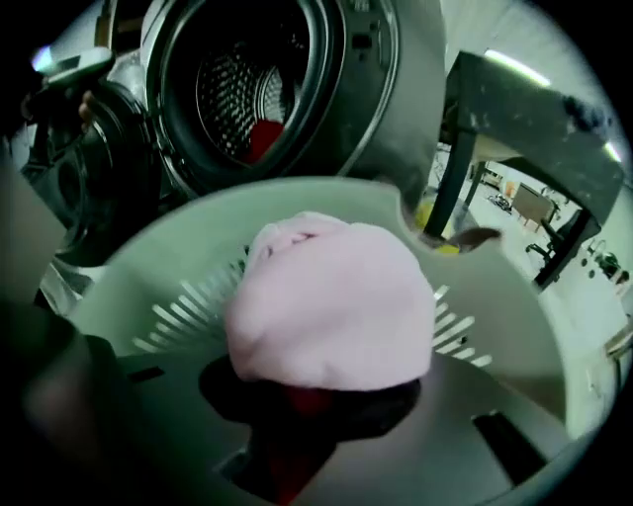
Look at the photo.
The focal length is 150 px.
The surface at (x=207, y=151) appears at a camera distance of 268 mm.
